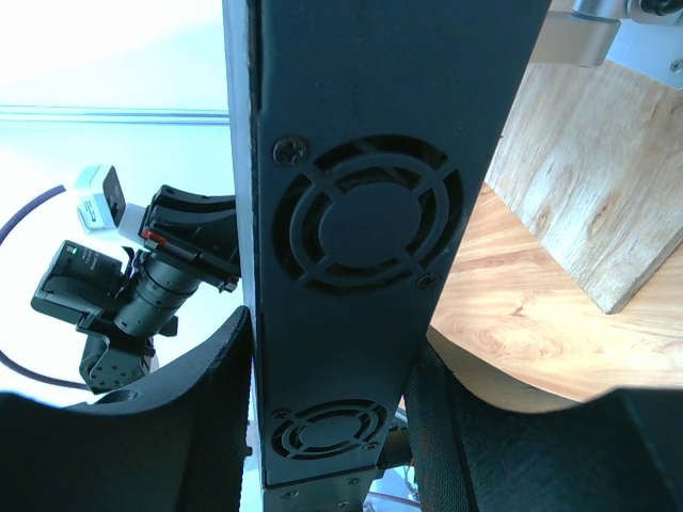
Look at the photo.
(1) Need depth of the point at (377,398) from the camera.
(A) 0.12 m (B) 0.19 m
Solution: A
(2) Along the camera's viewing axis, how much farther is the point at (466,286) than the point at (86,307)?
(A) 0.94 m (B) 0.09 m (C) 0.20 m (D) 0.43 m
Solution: C
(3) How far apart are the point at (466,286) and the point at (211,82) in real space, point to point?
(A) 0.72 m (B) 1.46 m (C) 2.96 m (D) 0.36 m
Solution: A
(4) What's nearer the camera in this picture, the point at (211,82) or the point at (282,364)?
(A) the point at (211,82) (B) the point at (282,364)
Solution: B
